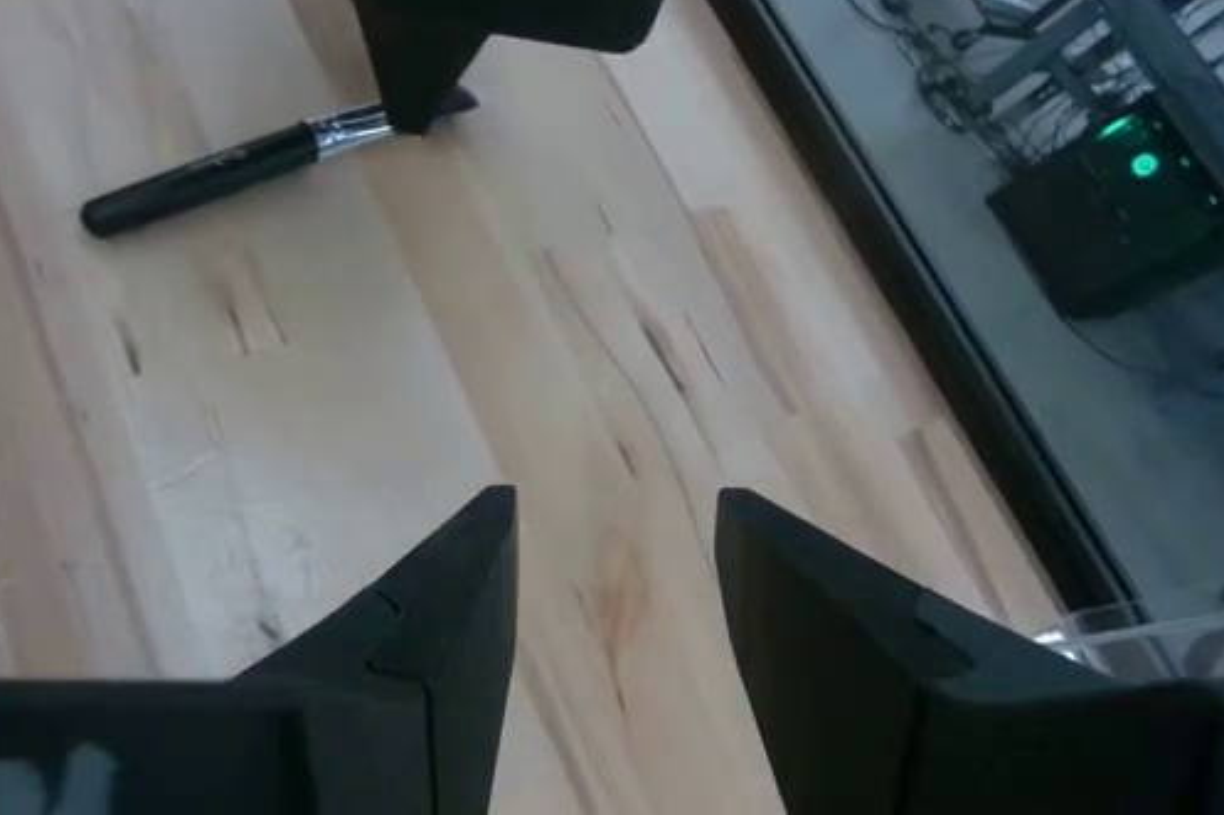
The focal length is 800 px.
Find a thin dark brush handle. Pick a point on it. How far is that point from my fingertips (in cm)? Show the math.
Where the fingertips would meet: pixel (619, 511), depth: about 10.9 cm
Thin dark brush handle: pixel (225, 173), depth: about 22.0 cm
Forward = object depth - fingertip depth = 22.0 - 10.9 = 11.1 cm
Right of the fingertips: about -9.8 cm
Down from the fingertips: about -7.4 cm
Total distance = sqrt(forward^2 + right^2 + down^2) = sqrt(11.1^2 + (-9.8)^2 + (-7.4)^2) = 16.6 cm
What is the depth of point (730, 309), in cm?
30.9
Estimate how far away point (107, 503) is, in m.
0.176
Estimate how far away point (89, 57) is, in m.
0.221
